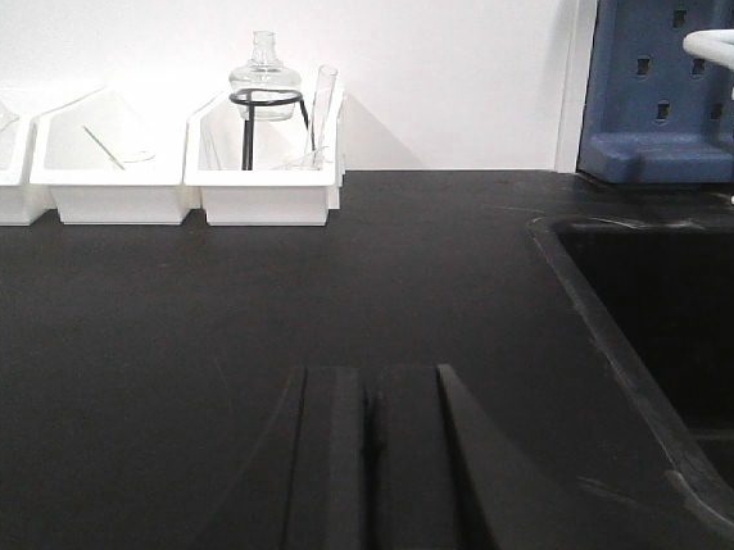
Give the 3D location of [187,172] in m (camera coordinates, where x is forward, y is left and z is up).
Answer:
(0.629, 0.178, 0.102)

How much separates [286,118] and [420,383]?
0.620 metres

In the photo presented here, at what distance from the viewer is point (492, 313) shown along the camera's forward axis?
50.4 cm

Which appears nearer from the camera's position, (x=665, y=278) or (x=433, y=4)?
(x=665, y=278)

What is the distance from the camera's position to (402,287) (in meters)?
0.545

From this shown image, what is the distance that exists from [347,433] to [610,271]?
64.5cm

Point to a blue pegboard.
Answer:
[678,60]

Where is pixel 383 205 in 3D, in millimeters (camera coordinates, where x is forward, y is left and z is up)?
(728, -19, 80)

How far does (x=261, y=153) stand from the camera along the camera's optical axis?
2.407 ft

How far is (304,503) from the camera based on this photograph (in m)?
0.080

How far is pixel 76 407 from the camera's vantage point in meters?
0.394

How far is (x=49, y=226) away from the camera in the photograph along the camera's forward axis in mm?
658

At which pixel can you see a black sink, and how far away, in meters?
[678, 316], 0.704 meters

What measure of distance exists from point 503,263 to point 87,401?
36.5cm

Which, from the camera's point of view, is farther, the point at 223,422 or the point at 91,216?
the point at 91,216

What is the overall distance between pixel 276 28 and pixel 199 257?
0.351 metres

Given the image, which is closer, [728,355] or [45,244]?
[45,244]

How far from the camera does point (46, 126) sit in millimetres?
664

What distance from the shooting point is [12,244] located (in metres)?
0.605
